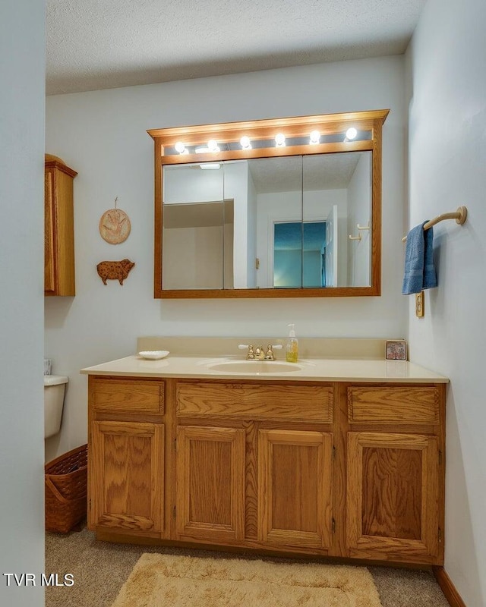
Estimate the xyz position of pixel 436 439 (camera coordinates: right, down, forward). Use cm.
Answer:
(80, 56, 151)

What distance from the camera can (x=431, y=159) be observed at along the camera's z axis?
166 cm

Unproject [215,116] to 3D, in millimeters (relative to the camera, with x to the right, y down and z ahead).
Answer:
(-168, -1136, 2229)

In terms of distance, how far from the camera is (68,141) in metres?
2.38

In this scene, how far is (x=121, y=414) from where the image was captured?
1715 millimetres

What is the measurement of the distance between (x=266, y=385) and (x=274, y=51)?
5.93 ft

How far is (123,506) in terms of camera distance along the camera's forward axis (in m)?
1.69

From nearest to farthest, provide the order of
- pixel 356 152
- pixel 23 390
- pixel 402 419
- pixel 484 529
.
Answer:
pixel 23 390
pixel 484 529
pixel 402 419
pixel 356 152

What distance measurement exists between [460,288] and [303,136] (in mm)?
1242

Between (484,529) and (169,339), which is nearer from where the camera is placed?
(484,529)

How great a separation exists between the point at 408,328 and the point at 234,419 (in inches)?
43.0

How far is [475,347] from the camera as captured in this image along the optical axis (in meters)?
1.27

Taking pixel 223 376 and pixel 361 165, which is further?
pixel 361 165

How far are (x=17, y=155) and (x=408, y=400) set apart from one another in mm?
1553

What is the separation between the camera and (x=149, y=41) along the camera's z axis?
1965 mm

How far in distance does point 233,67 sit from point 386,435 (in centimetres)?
214

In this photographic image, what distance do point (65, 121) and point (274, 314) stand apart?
1843mm

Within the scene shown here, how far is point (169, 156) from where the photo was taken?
7.24ft

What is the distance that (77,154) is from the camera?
2371 millimetres

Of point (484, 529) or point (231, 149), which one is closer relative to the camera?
point (484, 529)

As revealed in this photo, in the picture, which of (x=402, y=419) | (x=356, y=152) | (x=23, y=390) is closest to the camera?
(x=23, y=390)

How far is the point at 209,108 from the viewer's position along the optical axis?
223 cm

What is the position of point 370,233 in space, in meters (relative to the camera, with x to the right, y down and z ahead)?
(0.71, -0.39, 2.04)
